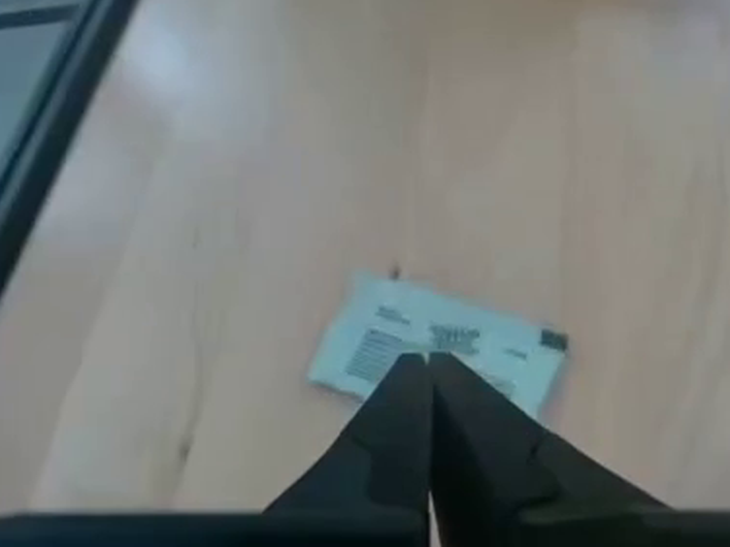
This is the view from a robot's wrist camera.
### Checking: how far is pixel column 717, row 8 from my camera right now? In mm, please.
Roughly 187 mm.

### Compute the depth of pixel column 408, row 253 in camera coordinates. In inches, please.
About 7.0 in.

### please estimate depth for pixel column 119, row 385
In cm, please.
Its depth is about 18.6 cm.

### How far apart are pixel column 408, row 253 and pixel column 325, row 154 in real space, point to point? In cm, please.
About 5.0 cm apart.

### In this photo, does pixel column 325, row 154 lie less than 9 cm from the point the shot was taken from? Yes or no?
no

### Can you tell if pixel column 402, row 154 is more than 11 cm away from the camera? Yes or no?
yes

